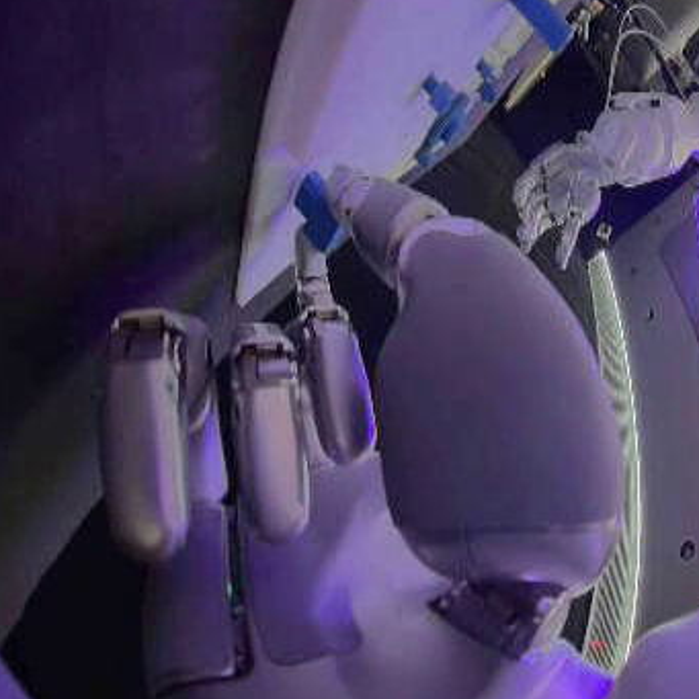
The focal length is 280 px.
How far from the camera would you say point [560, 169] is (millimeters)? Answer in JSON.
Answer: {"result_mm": 264}
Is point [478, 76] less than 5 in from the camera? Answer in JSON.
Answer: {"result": false}
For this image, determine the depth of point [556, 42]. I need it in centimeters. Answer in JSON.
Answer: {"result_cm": 7.5}
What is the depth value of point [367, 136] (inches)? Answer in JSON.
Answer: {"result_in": 5.1}
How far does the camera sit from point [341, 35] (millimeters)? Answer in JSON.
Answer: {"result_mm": 55}
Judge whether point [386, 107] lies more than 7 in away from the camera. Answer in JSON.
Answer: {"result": false}
